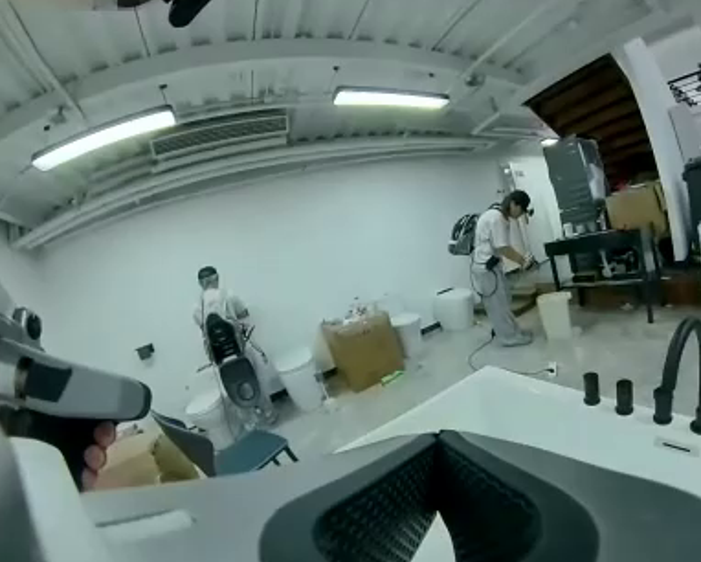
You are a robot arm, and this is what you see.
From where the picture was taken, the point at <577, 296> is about 2501 millimetres away.
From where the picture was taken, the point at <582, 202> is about 2350 millimetres away.
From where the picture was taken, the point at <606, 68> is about 1825 millimetres away.
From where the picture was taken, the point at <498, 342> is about 2471 millimetres away.
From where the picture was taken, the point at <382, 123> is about 3190 millimetres away.
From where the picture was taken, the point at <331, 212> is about 3371 millimetres away.
